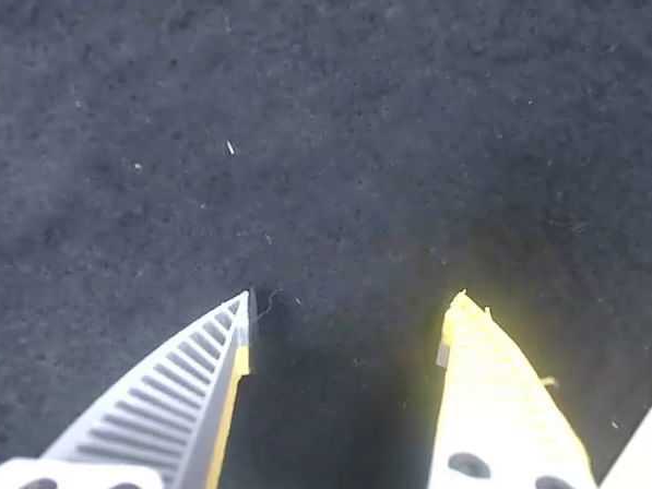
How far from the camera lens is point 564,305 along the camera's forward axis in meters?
0.141

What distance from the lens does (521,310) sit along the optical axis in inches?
5.50

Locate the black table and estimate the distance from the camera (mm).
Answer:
(296, 115), 125 mm

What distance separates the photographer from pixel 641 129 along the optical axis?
0.139 m

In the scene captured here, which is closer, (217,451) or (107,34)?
(217,451)

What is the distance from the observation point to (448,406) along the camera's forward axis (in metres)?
0.086

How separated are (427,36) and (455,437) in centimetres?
9.7

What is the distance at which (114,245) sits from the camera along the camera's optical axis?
0.402ft

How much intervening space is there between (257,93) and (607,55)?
0.311ft

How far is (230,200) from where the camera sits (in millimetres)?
125

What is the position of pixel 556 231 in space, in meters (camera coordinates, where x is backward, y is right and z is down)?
(-0.138, 0.064, -0.003)

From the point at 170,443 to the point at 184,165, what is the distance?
0.223ft

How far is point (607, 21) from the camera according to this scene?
0.133 metres

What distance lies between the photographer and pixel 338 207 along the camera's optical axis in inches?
5.08

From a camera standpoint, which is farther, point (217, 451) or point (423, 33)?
point (423, 33)

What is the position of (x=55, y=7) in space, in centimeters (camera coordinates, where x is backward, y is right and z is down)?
(-11.4, -6.3, -5.5)

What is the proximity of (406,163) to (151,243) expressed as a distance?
0.069m
